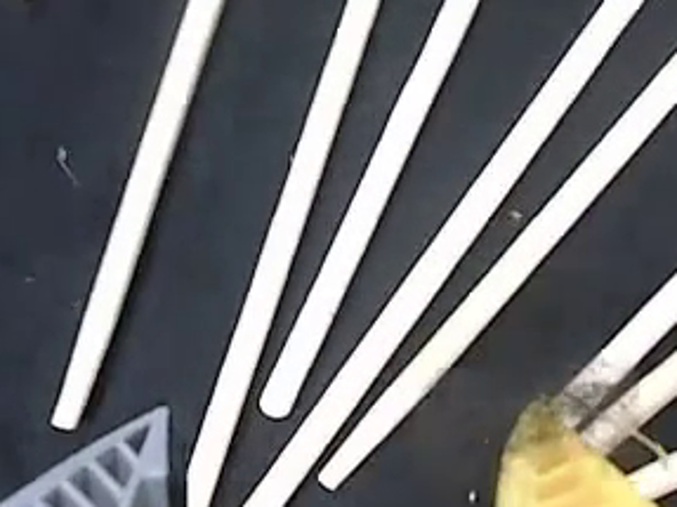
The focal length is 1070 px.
1. Guess how far point (310, 109) is from the lens. Give it in cm.
Roughly 19.8 cm from the viewpoint.
2. distance from camera to point (222, 119)? Give it in cm.
About 19.8 cm.
3. what depth is point (17, 107) at
Give it in cm.
It's roughly 19.9 cm from the lens.
4. how far apart point (310, 109) and point (463, 399)
Give it in cm.
Best guess: 6.0 cm.
5. Where along the depth axis is point (602, 114), counting from the camera? Give it in cm.
I'd say 19.8 cm.
6. What distance separates point (222, 119) from point (432, 255)? Give it in cm.
Roughly 4.6 cm in a straight line.
7. Tell me the distance from the viewpoint to point (463, 399). Give it in cm.
I'd estimate 19.1 cm.
